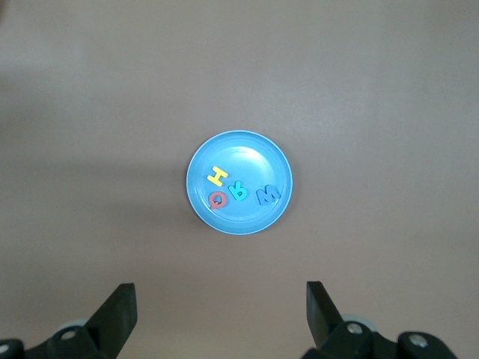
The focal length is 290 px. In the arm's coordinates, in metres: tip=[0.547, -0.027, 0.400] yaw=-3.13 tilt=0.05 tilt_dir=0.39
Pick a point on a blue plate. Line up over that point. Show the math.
Blue plate: pixel (238, 176)
Spot straight below the gripper: (242, 184)
Error right in the image ≈ -0.008 m
Error up in the image ≈ 0.015 m
Image right, in the arm's axes = (cos(yaw), sin(yaw)) = (cos(-3.13), sin(-3.13)) = (-1.000, -0.012)
Image up, in the arm's axes = (-sin(yaw), cos(yaw)) = (0.012, -1.000)
Move = error right · image right + error up · image up = -0.008 · (-1.000, -0.012) + 0.015 · (0.012, -1.000) = (0.008, -0.015) m
Target = tip + move = (0.547, -0.027) + (0.008, -0.015) = (0.555, -0.042) m
Length of the move = √(0.008² + (-0.015)²) = 0.017 m
Lined up before the move (within 0.02 m)? 0.017 < 0.02, so yes
